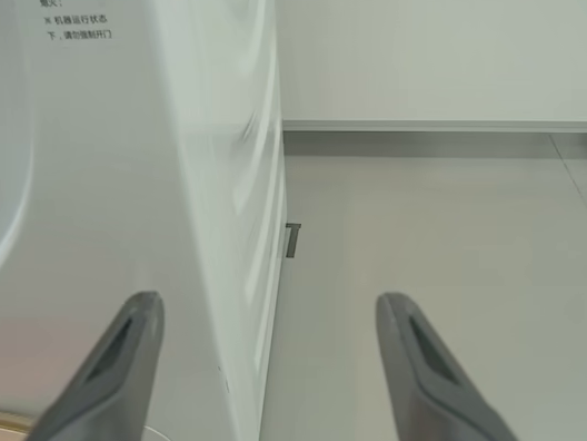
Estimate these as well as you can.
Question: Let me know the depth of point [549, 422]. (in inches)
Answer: Roughly 21.9 inches.

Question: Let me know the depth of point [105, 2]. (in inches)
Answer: Roughly 9.4 inches.

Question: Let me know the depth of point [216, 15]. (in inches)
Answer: Roughly 14.2 inches.

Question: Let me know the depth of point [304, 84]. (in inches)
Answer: Roughly 36.0 inches.

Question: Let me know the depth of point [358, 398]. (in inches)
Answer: Roughly 23.2 inches.

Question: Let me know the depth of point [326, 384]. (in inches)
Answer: Roughly 23.8 inches.

